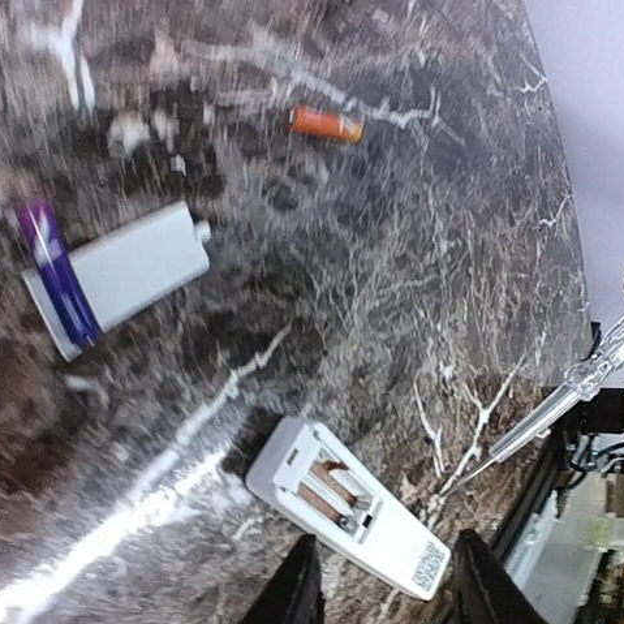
With the orange battery near (304, 120) as the destination, does the purple battery near (38, 222) travel closer to the camera or farther from the camera?
farther
In the photo, does the purple battery near (38, 222) lie right or left of the orange battery near (304, 120)?
left
Which vertical direction in the frame gets the purple battery near (38, 222) over to the orange battery near (304, 120)?
up
